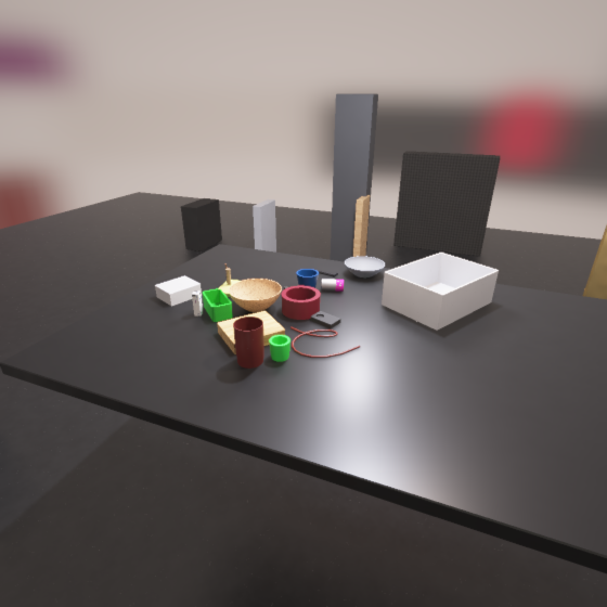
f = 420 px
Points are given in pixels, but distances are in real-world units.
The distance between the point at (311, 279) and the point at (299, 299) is 71 mm.
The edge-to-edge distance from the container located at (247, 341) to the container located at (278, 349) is 12 mm.
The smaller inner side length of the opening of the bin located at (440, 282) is 167 mm.
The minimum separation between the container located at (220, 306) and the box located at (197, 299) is 11 mm.
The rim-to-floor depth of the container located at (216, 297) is 37 mm.
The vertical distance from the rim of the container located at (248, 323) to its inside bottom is 86 mm.
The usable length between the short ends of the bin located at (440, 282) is 235 mm.
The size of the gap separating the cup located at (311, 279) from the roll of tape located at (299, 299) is 41 mm.
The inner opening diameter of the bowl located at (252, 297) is 130 mm.
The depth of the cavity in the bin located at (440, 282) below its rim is 89 mm.
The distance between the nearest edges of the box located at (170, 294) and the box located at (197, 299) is 77 mm.
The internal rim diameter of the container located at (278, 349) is 33 mm.
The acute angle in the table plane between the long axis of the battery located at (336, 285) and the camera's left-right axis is 5°.
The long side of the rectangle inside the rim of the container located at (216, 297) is 92 mm.
